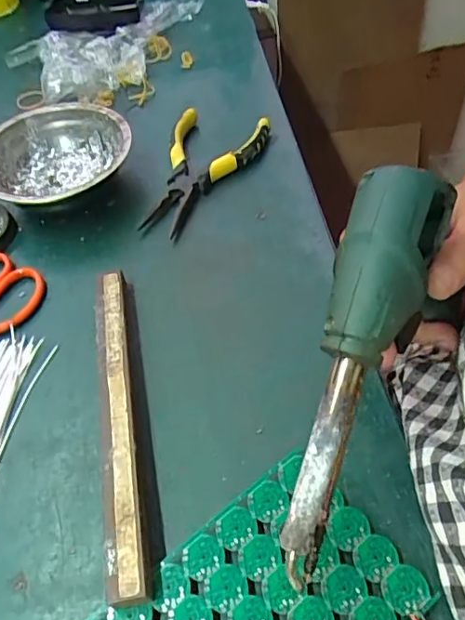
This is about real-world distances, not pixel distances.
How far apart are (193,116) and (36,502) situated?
1.098 ft

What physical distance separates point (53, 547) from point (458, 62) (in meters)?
0.938

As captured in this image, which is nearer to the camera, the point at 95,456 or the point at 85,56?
the point at 95,456

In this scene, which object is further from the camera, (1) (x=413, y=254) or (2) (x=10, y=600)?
(2) (x=10, y=600)

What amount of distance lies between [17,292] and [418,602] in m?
0.327

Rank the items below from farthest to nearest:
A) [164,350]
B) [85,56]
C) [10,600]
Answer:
[85,56], [164,350], [10,600]

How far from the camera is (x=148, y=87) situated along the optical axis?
0.503m

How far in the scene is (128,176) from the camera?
0.447 meters

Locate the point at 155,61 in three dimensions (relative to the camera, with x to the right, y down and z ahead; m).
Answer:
(-0.076, -0.245, 0.524)

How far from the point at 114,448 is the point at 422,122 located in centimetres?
88.8

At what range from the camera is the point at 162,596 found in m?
0.254

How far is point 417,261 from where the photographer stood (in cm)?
22.5

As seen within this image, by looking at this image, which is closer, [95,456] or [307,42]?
[95,456]

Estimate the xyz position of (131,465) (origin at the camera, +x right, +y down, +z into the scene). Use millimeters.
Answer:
(-55, 85, 283)

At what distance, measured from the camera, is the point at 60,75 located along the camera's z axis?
0.495 metres

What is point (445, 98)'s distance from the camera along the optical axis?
0.931 m

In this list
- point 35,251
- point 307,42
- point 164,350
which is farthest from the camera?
point 307,42

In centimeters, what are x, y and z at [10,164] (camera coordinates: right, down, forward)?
(-19.0, -12.4, 44.7)

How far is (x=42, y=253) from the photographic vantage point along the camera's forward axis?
0.413 meters

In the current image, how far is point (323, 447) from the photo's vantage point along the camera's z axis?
0.220 meters

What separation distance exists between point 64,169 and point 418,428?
33.4 cm

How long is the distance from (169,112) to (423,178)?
1.097 ft

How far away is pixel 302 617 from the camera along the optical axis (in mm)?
243
